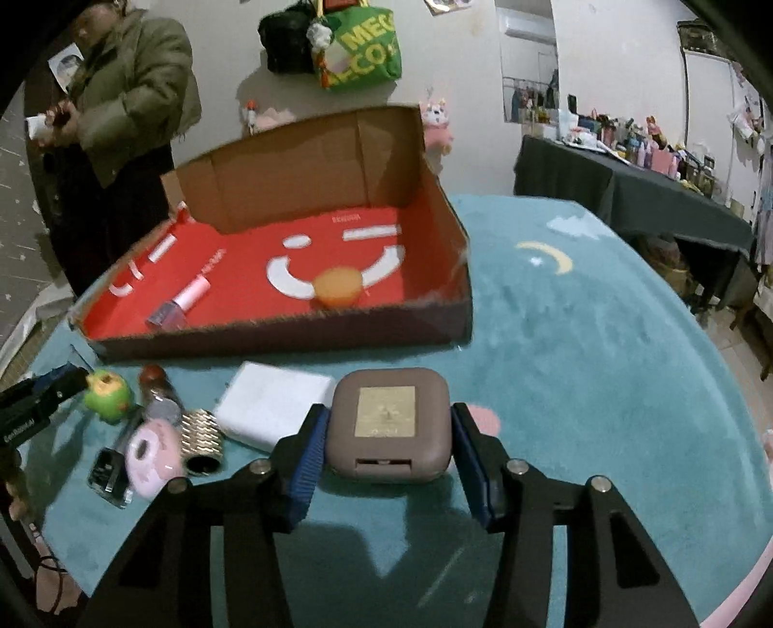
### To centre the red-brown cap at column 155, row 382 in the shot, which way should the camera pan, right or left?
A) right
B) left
B

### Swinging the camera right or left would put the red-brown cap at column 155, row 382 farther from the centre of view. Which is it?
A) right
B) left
A

